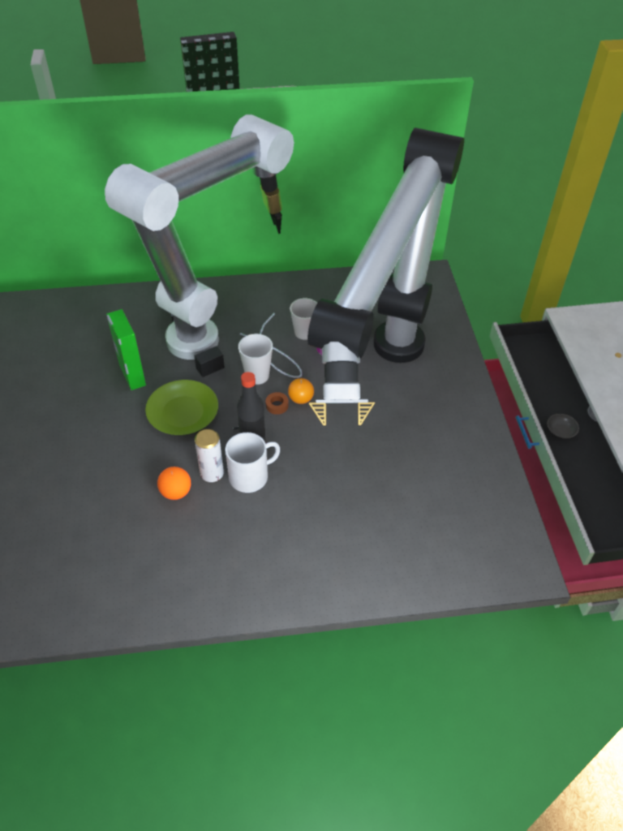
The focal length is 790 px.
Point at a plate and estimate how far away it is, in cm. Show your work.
Pixel: (182, 407)
Edges: (146, 407), (217, 407)
Size in the image = 217 - 146 = 71 px
Real size ~ 17.2 cm
Distance from the camera = focal length * real size / size in the image = 790 * 17.2 / 71 = 191.4 cm
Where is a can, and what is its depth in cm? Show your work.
Pixel: (209, 455)
Edges: (197, 457), (220, 453)
Size in the image = sqrt((220 - 197)**2 + (457 - 453)**2) = 23 px
Real size ~ 5.1 cm
Distance from the camera = focal length * real size / size in the image = 790 * 5.1 / 23 = 175.2 cm
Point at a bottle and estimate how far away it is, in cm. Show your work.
Pixel: (251, 407)
Edges: (237, 408), (263, 407)
Size in the image = sqrt((263 - 237)**2 + (408 - 407)**2) = 26 px
Real size ~ 5.7 cm
Distance from the camera = focal length * real size / size in the image = 790 * 5.7 / 26 = 173.2 cm
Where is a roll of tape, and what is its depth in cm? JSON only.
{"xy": [277, 408], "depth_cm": 192.2}
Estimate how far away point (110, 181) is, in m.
1.64
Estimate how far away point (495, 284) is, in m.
3.28
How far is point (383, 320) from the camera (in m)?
2.15
